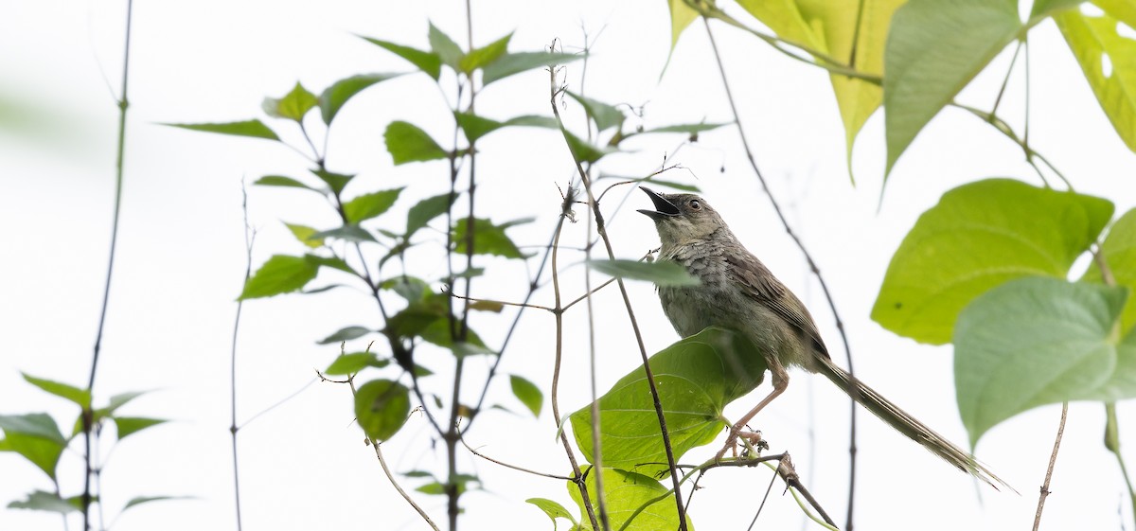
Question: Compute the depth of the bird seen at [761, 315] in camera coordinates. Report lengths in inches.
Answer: 21.7 inches.

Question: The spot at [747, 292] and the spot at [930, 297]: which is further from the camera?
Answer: The spot at [747, 292].

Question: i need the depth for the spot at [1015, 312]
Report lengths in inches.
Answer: 11.8 inches.

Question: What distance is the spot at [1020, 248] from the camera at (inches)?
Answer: 13.0 inches.

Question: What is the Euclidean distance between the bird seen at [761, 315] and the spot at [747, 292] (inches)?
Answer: 0.4 inches.

